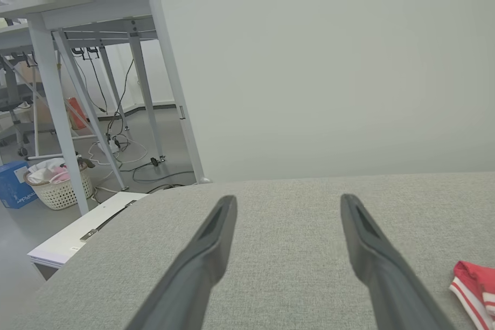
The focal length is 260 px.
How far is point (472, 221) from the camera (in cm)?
31.3
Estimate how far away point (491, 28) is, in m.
0.496
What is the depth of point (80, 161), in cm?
129.4
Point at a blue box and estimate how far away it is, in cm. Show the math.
Location: (15, 193)
Edge pixels: (4, 164), (21, 206)
Size in pixels = √((21 − 4)² + (206 − 164)²) = 45 px
True size ≈ 22.6 cm
Distance = focal length × true size / size in pixels = 260 × 22.6 / 45 = 130.6 cm
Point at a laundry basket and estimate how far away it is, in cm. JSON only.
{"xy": [56, 196], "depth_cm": 119.7}
